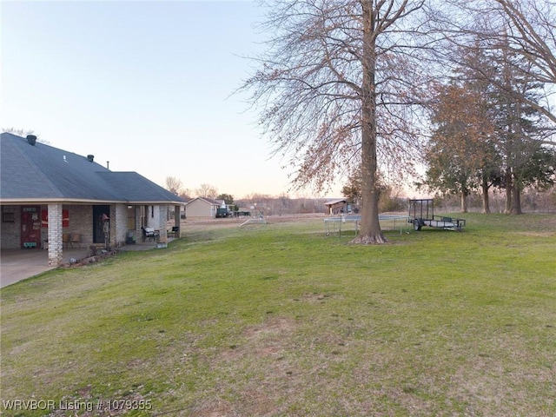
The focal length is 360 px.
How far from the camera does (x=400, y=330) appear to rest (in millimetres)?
4531

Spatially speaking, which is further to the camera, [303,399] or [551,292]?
[551,292]

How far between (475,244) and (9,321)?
13.9 metres

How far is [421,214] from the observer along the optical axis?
2000 centimetres

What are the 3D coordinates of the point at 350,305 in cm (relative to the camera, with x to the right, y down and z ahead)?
(117, 156, 573)

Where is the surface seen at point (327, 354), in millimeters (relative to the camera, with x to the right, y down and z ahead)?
(541, 1585, 3855)

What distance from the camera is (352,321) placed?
493 cm

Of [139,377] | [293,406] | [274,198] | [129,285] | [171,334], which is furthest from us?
[274,198]

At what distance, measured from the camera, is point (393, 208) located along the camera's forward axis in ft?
145

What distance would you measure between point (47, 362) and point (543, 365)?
5.20m

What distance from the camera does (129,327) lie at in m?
5.04

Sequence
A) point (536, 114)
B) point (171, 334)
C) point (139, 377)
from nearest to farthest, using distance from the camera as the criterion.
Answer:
point (139, 377) → point (171, 334) → point (536, 114)

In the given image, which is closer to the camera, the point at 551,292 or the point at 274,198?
the point at 551,292

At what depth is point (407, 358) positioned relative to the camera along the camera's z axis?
3.70 metres

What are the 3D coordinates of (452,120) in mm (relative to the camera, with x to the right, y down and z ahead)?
(5738, -2905, 11727)

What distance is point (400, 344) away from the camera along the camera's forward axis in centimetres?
409

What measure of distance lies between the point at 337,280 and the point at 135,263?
25.7 ft

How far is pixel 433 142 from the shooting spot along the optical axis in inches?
503

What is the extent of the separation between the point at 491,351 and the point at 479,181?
33444 mm

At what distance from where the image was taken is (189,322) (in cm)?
514

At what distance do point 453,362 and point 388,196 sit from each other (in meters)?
37.3

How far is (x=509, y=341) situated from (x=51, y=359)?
5257 mm

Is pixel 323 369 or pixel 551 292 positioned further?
pixel 551 292
